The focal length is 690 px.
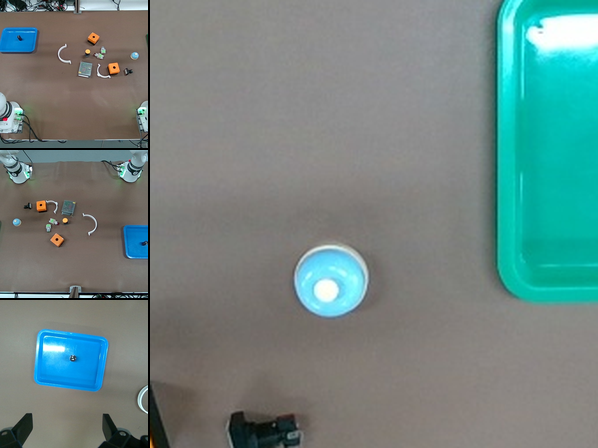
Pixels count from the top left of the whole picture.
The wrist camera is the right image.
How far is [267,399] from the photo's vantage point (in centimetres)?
64.0

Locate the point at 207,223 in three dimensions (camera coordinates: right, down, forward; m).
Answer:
(-0.145, 0.000, 0.613)

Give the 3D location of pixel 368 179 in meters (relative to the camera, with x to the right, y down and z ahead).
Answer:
(-0.004, -0.038, 0.595)

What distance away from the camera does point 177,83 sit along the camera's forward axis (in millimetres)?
592

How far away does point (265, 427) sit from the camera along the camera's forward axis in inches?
24.95

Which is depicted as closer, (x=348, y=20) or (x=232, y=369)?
(x=348, y=20)

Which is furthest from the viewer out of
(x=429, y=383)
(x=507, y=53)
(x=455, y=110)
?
(x=429, y=383)

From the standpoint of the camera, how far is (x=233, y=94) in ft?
1.94

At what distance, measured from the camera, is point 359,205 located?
59.9 centimetres

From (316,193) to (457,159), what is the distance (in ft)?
0.41

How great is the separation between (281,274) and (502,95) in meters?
0.25

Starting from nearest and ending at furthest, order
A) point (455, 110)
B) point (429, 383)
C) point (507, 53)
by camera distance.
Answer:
1. point (507, 53)
2. point (455, 110)
3. point (429, 383)

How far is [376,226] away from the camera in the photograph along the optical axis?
0.60m

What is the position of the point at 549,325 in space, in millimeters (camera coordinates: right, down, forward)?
(159, 92, 606)

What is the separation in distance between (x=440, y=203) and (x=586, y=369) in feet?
0.67

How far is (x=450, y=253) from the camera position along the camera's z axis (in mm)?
601

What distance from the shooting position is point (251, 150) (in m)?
0.60

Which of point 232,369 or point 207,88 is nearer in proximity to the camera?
point 207,88

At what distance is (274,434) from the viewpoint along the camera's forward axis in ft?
2.07

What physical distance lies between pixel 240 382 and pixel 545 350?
284 mm

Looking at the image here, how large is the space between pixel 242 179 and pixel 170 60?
11.3 centimetres

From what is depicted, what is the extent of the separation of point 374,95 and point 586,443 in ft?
1.23
